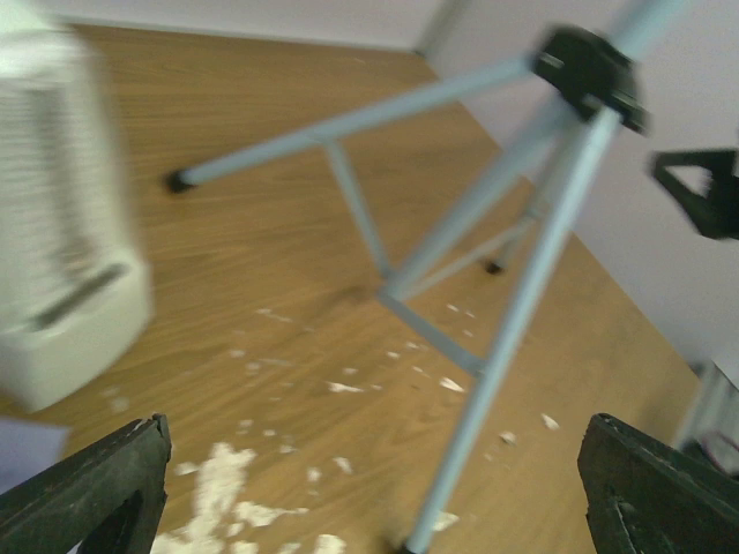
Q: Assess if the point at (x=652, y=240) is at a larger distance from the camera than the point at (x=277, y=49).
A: Yes.
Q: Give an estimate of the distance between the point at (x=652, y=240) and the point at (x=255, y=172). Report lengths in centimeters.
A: 61.0 cm.
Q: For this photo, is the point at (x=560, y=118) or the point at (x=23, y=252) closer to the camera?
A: The point at (x=23, y=252).
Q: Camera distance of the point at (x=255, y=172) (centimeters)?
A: 45.0 cm.
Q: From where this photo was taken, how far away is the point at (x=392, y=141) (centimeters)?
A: 60.3 cm.
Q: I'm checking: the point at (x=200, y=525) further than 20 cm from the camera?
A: Yes.
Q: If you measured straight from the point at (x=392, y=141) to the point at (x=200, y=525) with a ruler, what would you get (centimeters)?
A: 49.1 cm.
